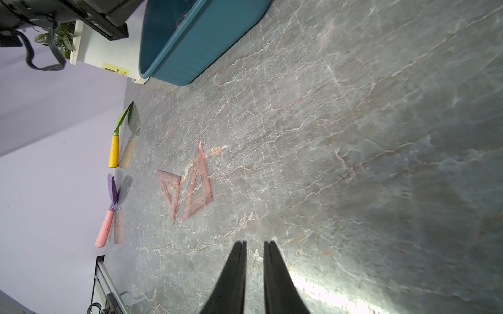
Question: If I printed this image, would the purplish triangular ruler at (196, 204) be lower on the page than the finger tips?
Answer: No.

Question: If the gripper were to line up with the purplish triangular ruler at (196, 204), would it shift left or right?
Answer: Left.

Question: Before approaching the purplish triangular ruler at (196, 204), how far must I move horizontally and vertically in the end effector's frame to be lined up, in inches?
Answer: Left by 3.0 inches, down by 3.1 inches.

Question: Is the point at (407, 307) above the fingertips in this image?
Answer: No.

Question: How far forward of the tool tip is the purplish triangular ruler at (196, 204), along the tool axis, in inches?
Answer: 4.8 inches.

